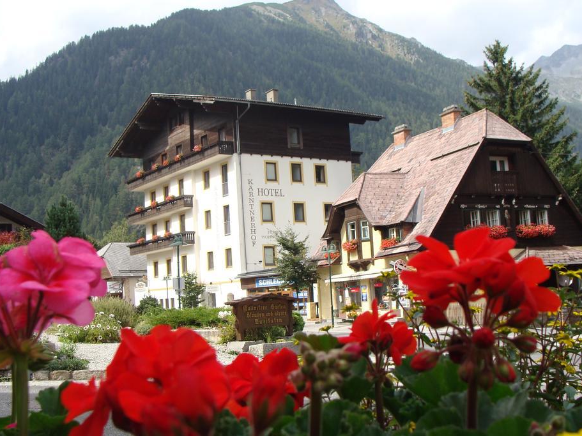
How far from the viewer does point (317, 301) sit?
40395 mm

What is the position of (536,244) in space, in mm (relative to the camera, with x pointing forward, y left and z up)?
(34169, -11890, -1301)

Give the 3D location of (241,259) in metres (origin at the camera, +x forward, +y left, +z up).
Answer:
(41.44, 2.94, -2.45)

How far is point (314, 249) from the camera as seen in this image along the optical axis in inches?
1720

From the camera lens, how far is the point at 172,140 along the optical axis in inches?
1874

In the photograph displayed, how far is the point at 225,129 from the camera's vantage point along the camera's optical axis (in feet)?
140

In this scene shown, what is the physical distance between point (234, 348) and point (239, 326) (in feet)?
2.01

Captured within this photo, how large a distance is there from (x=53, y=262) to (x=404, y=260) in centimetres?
3139

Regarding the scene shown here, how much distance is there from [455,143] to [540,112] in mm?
11119

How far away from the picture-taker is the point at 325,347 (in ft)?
4.24

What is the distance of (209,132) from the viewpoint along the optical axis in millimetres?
44163

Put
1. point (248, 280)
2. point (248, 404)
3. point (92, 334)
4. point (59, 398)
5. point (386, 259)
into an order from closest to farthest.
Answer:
point (248, 404) < point (59, 398) < point (92, 334) < point (386, 259) < point (248, 280)

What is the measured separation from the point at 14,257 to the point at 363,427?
2.00ft

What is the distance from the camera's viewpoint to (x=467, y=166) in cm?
3278

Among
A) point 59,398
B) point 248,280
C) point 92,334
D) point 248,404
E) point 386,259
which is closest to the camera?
point 248,404

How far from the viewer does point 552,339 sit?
3.51 m

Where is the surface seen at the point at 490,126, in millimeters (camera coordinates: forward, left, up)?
(34614, -9794, 4490)

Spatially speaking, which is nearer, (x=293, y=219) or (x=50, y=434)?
(x=50, y=434)

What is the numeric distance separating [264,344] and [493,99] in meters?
33.6

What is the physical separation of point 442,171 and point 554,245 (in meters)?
6.54

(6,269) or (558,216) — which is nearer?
(6,269)

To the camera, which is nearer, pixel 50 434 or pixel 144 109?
pixel 50 434

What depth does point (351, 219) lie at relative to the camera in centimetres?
3673
